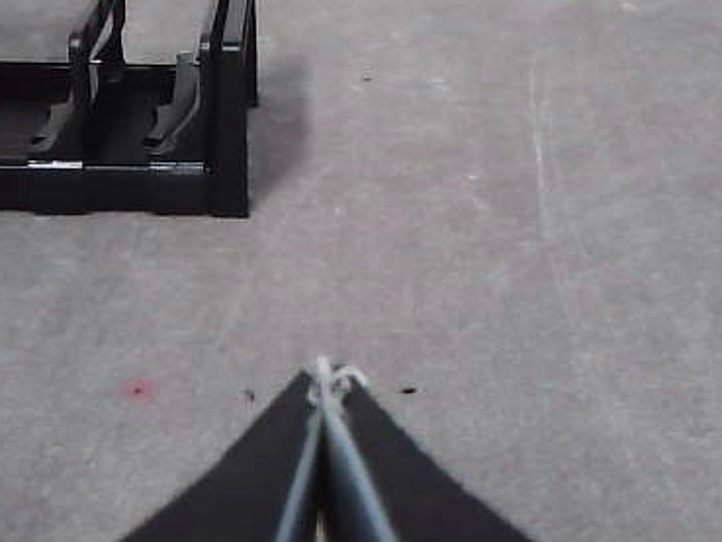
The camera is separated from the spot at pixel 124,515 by 25.2 cm.
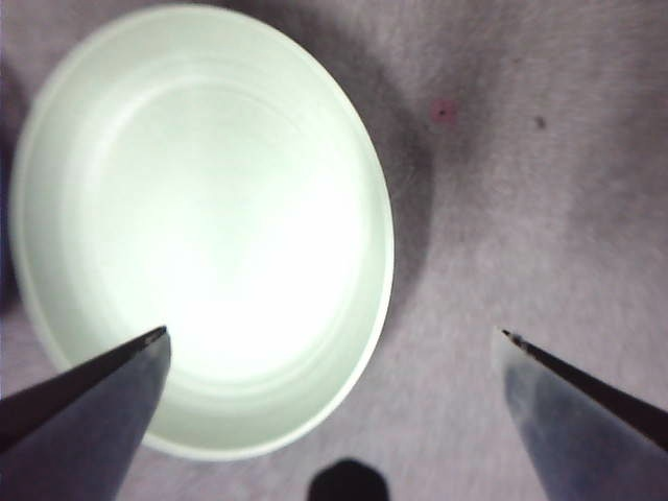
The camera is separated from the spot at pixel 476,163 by 19.4 cm.
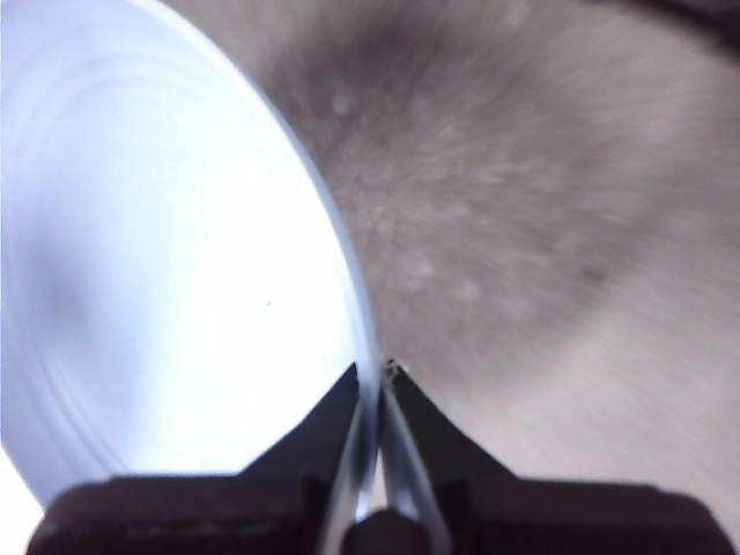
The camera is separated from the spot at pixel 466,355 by 25.2 cm.
